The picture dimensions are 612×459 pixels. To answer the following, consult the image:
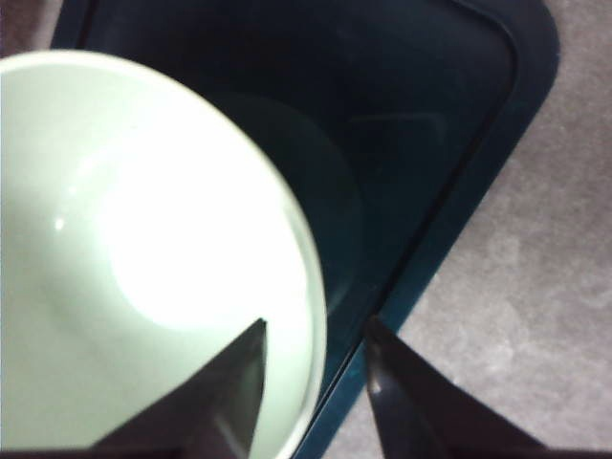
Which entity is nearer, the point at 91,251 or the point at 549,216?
the point at 549,216

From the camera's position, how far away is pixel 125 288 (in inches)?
6.69

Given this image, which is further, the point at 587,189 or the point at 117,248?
the point at 117,248

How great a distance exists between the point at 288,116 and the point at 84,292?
102 mm

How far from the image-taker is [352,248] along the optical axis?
15.5cm

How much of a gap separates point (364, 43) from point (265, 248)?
0.249 feet

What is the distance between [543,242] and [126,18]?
164 mm

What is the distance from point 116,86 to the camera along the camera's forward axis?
115 millimetres

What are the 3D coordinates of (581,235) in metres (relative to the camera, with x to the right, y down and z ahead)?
(0.089, 0.002, 0.144)

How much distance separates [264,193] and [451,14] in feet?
0.284

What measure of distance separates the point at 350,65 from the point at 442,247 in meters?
0.069

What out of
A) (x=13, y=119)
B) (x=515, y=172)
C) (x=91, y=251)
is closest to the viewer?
(x=13, y=119)

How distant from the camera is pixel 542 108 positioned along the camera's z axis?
0.139 metres

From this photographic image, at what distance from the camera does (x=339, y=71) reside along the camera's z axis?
14.4 cm

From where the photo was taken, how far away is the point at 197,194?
0.518 feet

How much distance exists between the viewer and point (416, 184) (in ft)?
0.482

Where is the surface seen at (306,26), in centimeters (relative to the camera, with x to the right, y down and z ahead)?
(-0.3, -6.7, 14.3)

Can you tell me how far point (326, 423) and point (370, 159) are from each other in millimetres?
105

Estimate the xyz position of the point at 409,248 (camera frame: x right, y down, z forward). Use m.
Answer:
(0.034, 0.007, 0.152)

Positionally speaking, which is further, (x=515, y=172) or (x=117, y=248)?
(x=117, y=248)

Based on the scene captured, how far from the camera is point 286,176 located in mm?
155

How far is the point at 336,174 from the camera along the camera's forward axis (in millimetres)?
151

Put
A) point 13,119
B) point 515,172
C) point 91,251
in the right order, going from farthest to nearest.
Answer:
1. point 91,251
2. point 515,172
3. point 13,119
